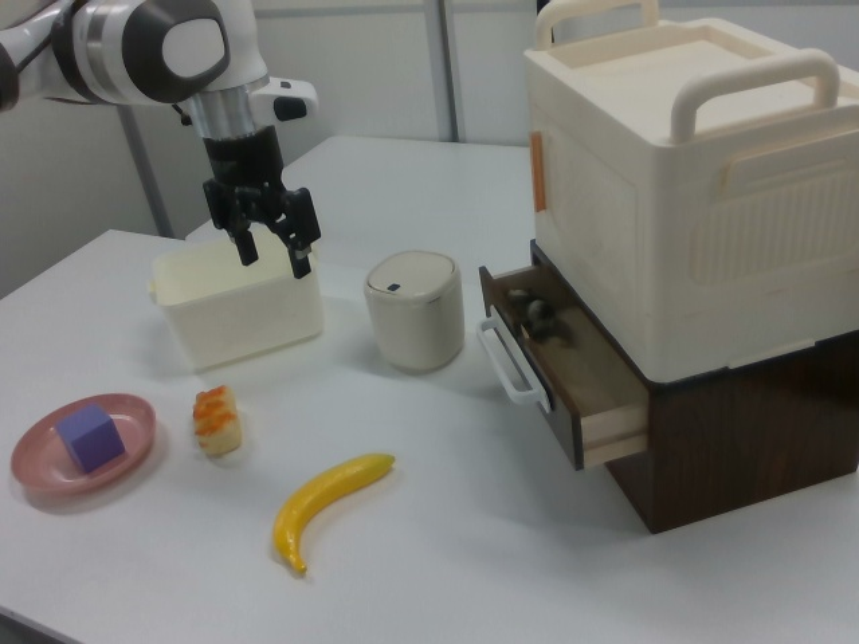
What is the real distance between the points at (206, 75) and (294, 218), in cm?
17.2
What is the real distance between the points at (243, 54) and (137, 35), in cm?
12.5
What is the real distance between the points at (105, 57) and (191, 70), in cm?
7.1
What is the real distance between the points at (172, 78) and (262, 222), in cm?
21.3
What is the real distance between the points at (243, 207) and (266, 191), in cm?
5.0
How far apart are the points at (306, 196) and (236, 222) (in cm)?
10.3
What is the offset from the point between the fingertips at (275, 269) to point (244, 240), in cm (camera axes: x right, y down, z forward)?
-3.7, -3.3, 0.8
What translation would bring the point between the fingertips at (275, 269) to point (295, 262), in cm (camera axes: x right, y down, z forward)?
3.0, -0.5, -4.3
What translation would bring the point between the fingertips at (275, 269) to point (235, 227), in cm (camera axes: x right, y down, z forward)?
-4.2, -4.6, -2.0
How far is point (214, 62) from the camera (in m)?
0.739
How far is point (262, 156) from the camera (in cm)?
84.1
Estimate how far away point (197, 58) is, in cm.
72.4
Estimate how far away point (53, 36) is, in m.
0.725
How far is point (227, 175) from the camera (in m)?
0.844
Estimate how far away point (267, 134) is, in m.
0.842
